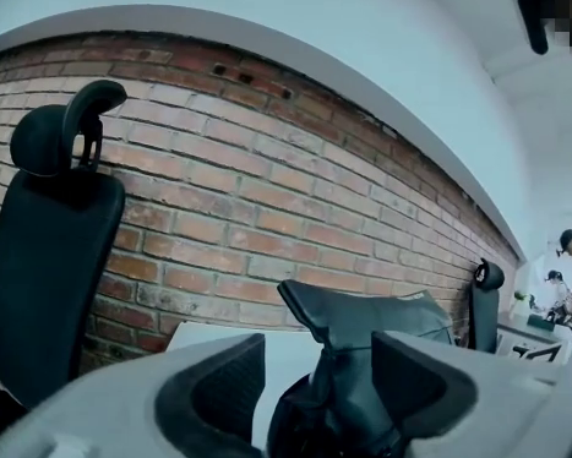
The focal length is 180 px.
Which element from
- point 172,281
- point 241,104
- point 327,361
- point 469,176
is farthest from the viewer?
point 469,176

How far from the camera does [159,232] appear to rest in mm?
389

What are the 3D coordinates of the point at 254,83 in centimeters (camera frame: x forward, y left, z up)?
(44.1, 9.8, 38.8)

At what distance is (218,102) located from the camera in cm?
42.2

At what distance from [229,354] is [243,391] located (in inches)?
0.88

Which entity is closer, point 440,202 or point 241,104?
point 241,104

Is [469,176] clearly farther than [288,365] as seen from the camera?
Yes

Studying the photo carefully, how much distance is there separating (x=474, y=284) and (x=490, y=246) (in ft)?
1.94

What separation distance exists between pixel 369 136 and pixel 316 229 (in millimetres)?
358

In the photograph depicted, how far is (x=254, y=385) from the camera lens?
0.07 meters

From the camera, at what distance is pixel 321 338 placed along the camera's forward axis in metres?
0.10

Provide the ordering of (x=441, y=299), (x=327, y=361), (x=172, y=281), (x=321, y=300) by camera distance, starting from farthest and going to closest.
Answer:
(x=441, y=299) > (x=172, y=281) > (x=321, y=300) > (x=327, y=361)

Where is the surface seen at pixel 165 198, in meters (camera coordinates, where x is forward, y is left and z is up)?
(0.394, 0.269, 0.070)

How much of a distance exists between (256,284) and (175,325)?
0.725 ft

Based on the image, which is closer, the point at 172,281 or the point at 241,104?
the point at 172,281

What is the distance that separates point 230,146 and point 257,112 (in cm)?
11.7

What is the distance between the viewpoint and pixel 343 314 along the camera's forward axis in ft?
0.42

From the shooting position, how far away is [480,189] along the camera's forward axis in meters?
0.55

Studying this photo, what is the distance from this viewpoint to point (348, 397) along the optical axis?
3.35 inches

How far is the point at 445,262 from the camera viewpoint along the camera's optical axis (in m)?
0.65

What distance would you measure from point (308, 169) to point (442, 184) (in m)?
0.65

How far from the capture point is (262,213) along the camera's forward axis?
0.45 metres

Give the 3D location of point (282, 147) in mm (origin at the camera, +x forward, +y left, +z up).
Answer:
(461, 13, 207)
